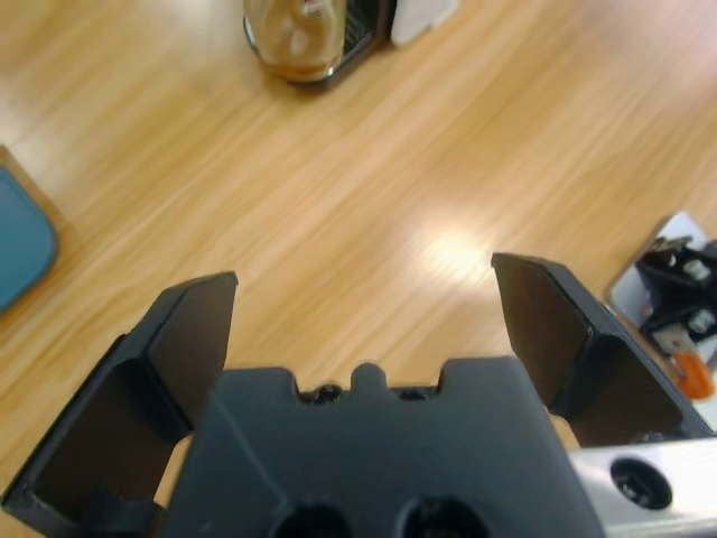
Prompt: depth of pixel (130, 309)
Roughly is fine.
Response: About 0.25 m.

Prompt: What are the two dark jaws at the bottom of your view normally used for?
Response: Grasping and holding objects

Prompt: How far away from the viewer does pixel (641, 228) sit? Roughly is fine.
Response: About 0.30 m.

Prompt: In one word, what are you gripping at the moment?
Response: Nothing

Prompt: When you look at this picture and think about how far things are from the camera, which would you say is nearer, pixel (561, 19) or pixel (590, 306)?
Response: Pixel (590, 306).

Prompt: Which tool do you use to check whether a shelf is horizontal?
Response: A spirit level

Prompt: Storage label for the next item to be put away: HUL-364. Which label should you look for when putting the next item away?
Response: HUL-364

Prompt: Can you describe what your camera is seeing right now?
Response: My open black gripper is above a light wood-grain surface, with a clear rounded container at the top, a blue rounded-corner object at the left, and a white, black and orange item at the right.

Prompt: How far away from the viewer does the blue tray near (20, 243) sit? Roughly is fine.
Response: About 0.24 m.

